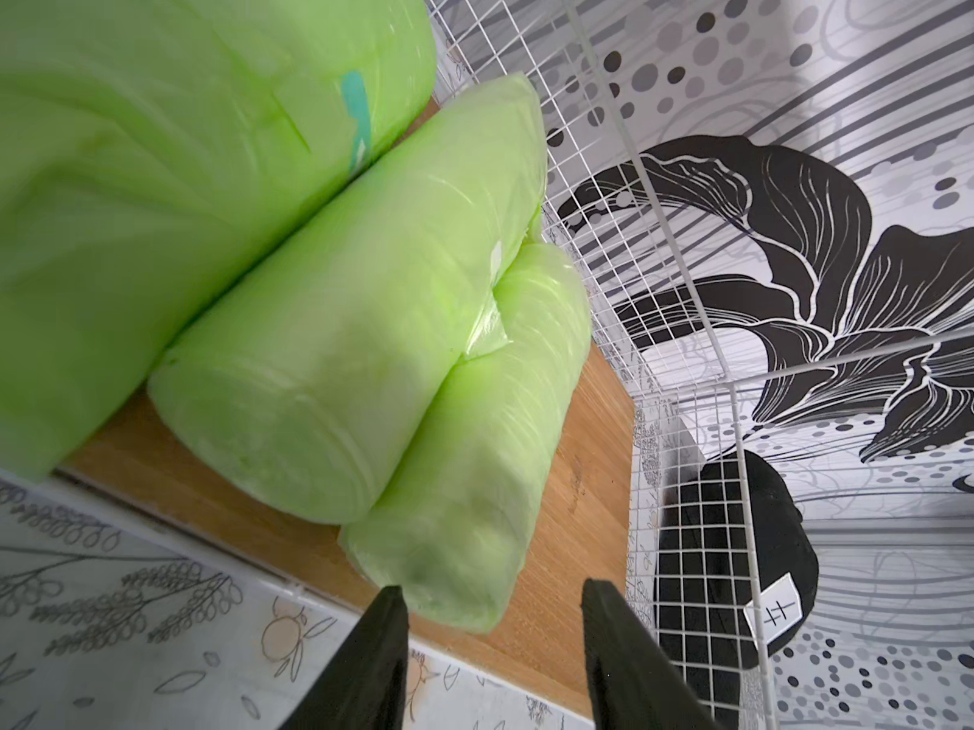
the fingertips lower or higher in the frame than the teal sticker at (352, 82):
lower
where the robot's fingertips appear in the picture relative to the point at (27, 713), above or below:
above
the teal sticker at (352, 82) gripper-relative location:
left: 3.2 cm, up: 10.0 cm and forward: 4.8 cm
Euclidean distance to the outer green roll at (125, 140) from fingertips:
10.2 cm
